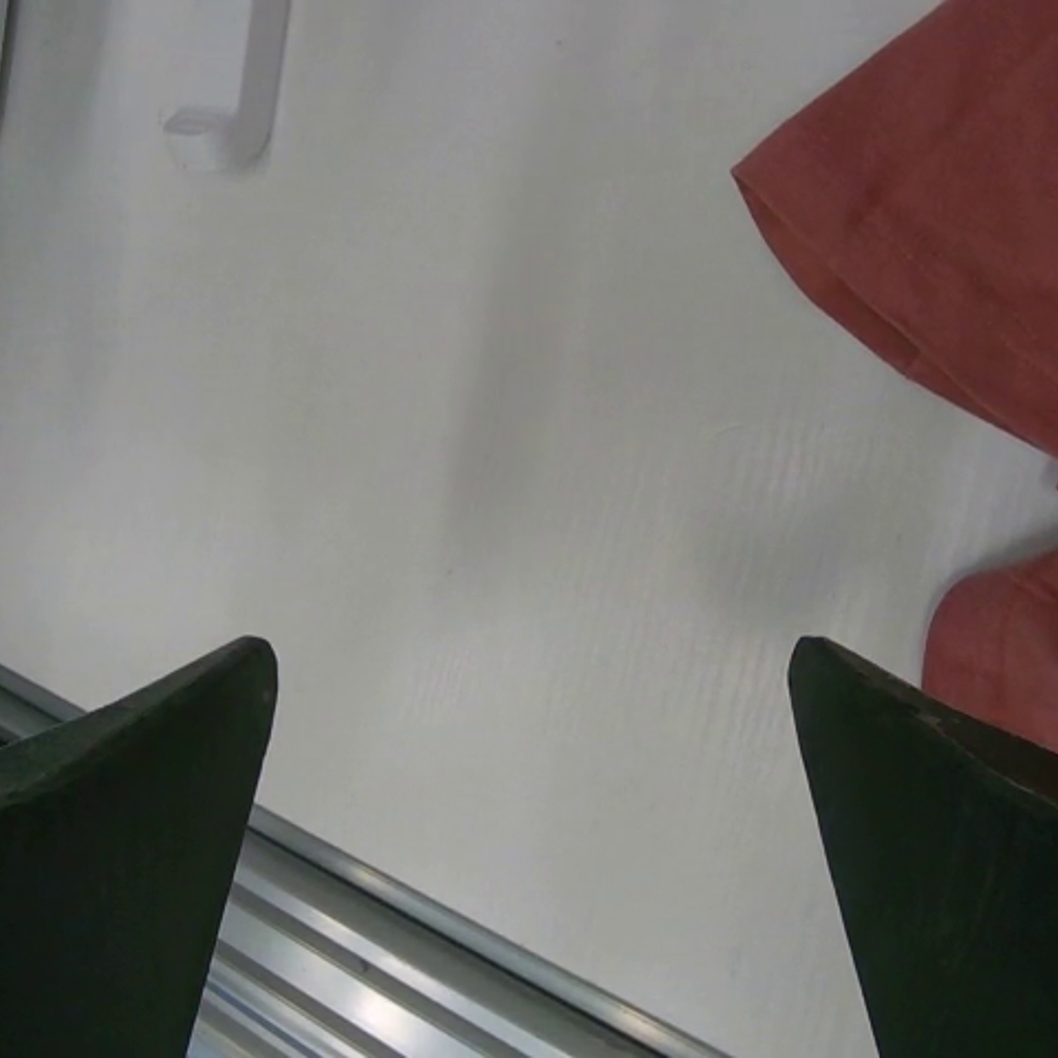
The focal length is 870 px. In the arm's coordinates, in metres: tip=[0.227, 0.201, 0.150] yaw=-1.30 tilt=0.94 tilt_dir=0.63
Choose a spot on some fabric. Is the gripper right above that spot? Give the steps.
Fabric: at (1017, 203)
Spot straight below the gripper: (728, 593)
Gap right in the picture ≈ 0.081 m
Gap up in the picture ≈ 0.107 m
Picture right, in the arm's axes = (cos(yaw), sin(yaw)) = (cos(-1.30), sin(-1.30)) = (0.267, -0.964)
Picture up, in the arm's axes = (-sin(yaw), cos(yaw)) = (0.964, 0.267)
Move = gap right × picture right + gap up × picture up = 0.081 × (0.267, -0.964) + 0.107 × (0.964, 0.267) = (0.125, -0.050) m
New position = tip + move = (0.227, 0.201) + (0.125, -0.050) = (0.352, 0.151) m
Length of the move = √(0.125² + (-0.050)²) = 0.135 m
Lined up (within 0.02 m)? 0.135 ≥ 0.02, so no
